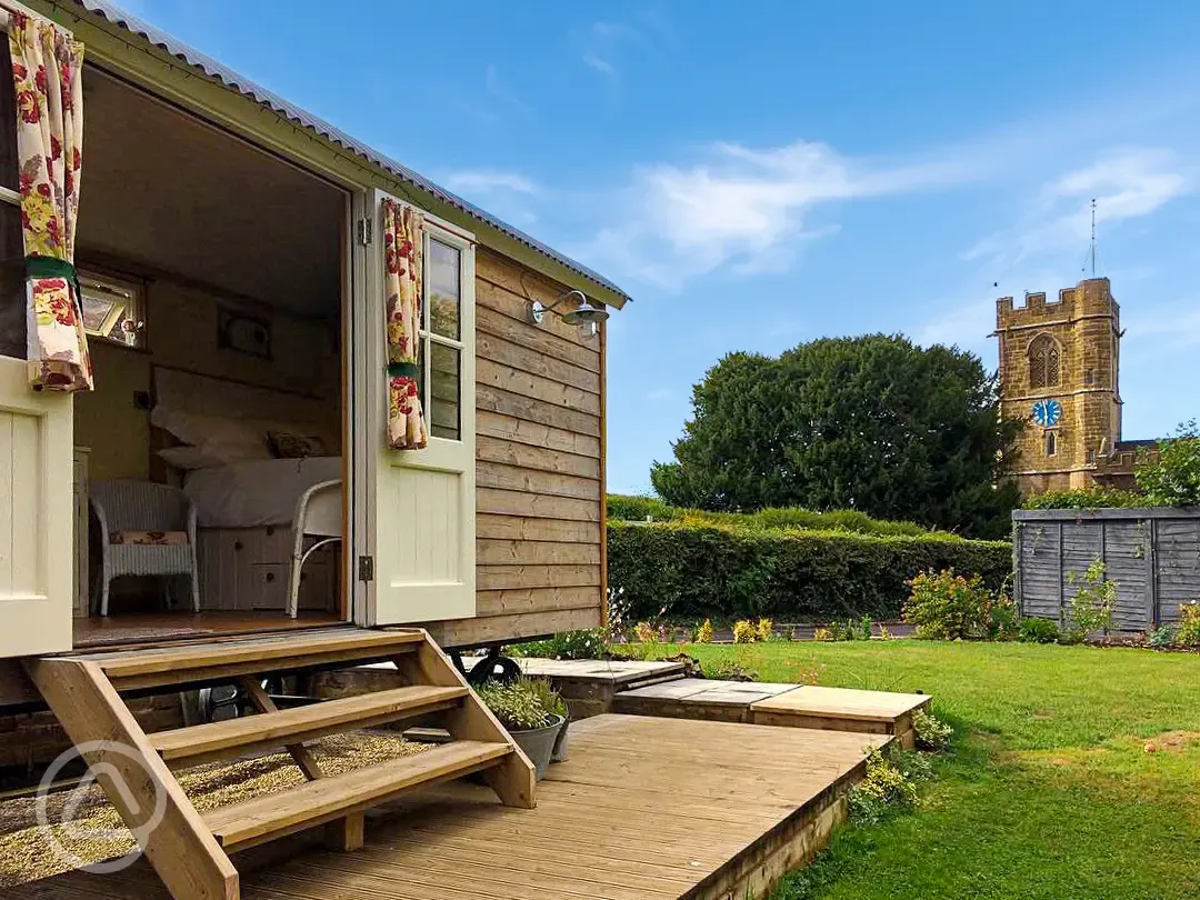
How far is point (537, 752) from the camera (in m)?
3.955
